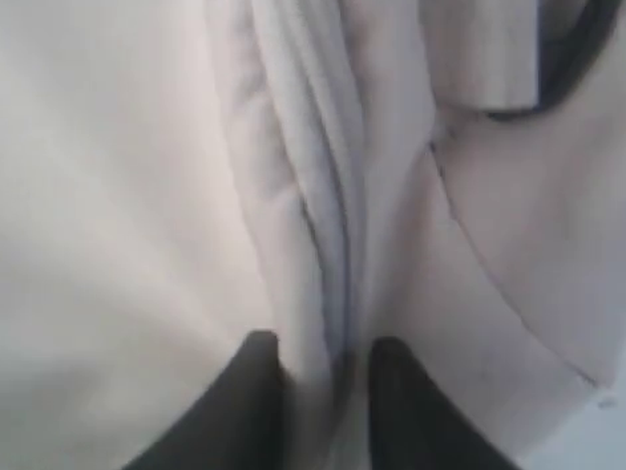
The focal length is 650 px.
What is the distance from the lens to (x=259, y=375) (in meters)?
0.102

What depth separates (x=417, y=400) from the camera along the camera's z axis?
3.74 inches

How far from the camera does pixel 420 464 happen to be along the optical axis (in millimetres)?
81

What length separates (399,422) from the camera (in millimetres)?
92

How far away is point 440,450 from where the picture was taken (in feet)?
0.269

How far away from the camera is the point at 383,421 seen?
3.93 inches

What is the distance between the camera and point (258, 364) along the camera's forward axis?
0.345 feet
